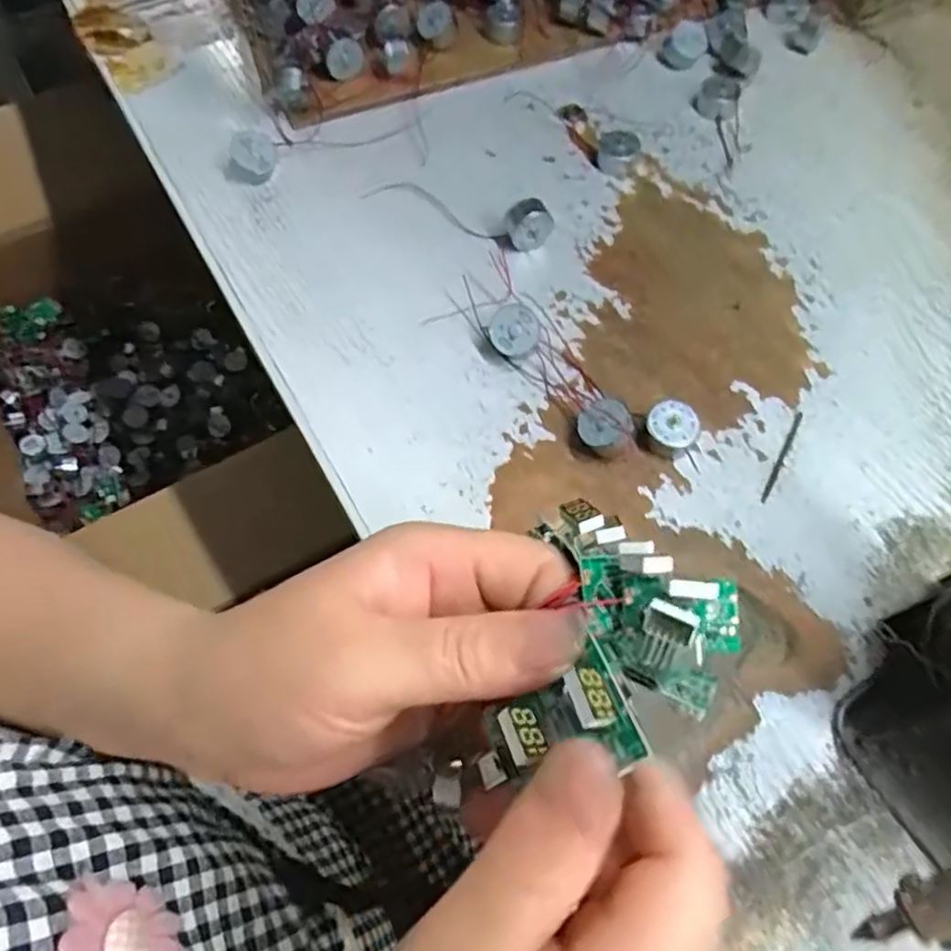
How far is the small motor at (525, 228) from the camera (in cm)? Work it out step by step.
Edges: (528, 198), (528, 251)
Real size ≈ 2.8 cm
Apparent size = 251 - 198 = 53 px
Focal length ≈ 680 px
Distance = focal length * real size / apparent size = 680 * 2.8 / 53 = 35.9 cm
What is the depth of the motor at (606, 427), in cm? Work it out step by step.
Edges: (605, 397), (605, 457)
Real size ≈ 2.7 cm
Apparent size = 457 - 397 = 60 px
Distance = focal length * real size / apparent size = 680 * 2.7 / 60 = 30.6 cm
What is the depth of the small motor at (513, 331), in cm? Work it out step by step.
Edges: (513, 302), (513, 361)
Real size ≈ 2.8 cm
Apparent size = 361 - 302 = 59 px
Distance = focal length * real size / apparent size = 680 * 2.8 / 59 = 32.3 cm
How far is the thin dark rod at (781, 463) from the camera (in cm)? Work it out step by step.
Edges: (802, 412), (762, 503)
Real size ≈ 4.6 cm
Apparent size = sqrt((802 - 762)^2 + (503 - 412)^2) = 99 px
Distance = focal length * real size / apparent size = 680 * 4.6 / 99 = 31.6 cm
